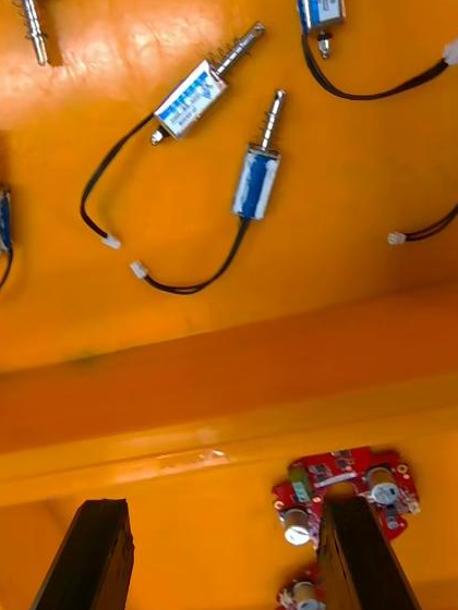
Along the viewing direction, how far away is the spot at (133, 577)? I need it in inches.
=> about 13.4 inches
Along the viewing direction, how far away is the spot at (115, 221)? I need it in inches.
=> about 8.2 inches
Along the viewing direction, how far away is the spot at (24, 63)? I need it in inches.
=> about 7.0 inches
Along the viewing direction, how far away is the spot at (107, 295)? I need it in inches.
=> about 8.9 inches
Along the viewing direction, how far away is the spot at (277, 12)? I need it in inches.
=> about 6.6 inches
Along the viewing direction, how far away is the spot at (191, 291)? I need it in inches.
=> about 8.4 inches
